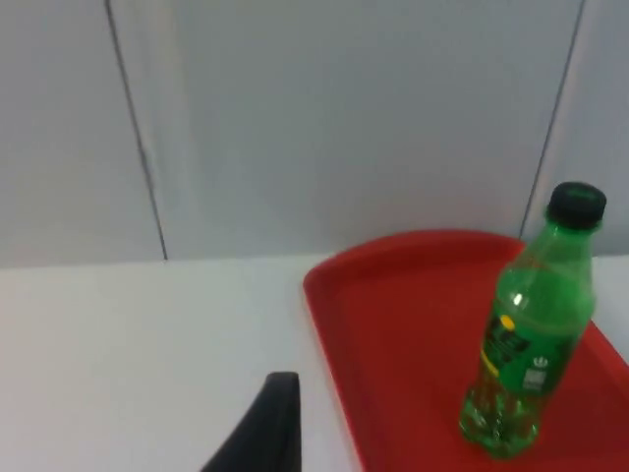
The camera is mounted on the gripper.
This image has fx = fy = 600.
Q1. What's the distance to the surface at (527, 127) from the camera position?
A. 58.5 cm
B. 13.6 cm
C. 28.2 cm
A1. A.

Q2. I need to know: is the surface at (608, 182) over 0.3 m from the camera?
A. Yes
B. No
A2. A.

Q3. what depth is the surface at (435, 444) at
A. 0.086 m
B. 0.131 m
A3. A.

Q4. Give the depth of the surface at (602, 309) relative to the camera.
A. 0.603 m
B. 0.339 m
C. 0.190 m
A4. A.

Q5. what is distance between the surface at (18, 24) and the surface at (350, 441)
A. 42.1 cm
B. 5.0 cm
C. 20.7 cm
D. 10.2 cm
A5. A.

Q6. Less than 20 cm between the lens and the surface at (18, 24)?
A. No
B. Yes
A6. A.

